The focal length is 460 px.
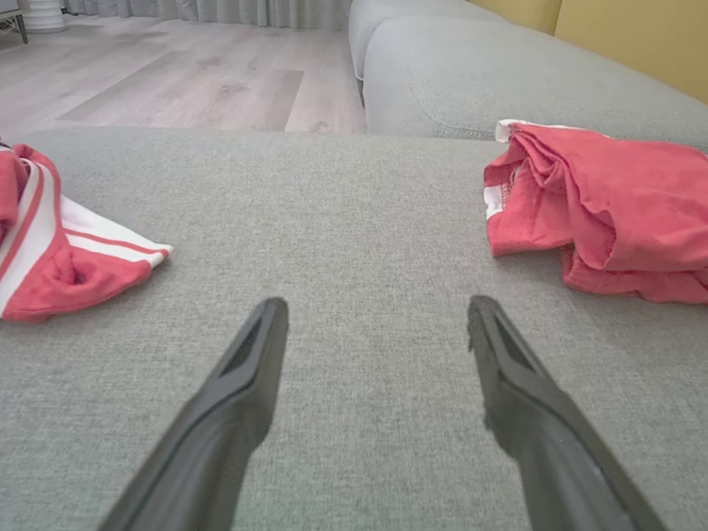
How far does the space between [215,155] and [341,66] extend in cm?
225.0

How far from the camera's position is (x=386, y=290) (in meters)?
0.223

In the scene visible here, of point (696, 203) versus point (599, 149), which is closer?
point (696, 203)

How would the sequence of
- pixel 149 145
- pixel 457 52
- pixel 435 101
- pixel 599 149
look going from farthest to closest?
pixel 457 52 > pixel 435 101 > pixel 149 145 > pixel 599 149

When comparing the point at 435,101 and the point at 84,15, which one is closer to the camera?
the point at 435,101

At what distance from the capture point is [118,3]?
3.317 meters

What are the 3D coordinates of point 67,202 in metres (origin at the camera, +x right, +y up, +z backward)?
(-0.158, 0.035, -0.260)

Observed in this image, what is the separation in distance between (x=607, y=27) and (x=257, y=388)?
4.772ft

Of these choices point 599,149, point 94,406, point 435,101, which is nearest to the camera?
point 94,406

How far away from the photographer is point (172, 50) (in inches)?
97.83

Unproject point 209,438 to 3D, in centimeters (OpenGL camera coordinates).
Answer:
(-2.2, -2.6, -7.0)

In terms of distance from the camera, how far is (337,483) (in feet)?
0.494

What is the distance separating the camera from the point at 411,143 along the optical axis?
40.6 centimetres

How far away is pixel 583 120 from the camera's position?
0.620 meters

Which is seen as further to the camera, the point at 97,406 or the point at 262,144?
the point at 262,144

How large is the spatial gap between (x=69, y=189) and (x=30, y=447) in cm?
20.1

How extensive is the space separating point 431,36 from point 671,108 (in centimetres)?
56.5

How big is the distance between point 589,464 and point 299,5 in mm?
3827

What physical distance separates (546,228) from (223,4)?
375.9 cm

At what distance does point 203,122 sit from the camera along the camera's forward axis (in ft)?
5.084

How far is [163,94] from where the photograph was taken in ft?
5.896

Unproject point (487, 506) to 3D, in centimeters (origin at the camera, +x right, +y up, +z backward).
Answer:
(4.4, -7.9, -14.6)

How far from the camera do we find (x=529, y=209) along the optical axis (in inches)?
9.58
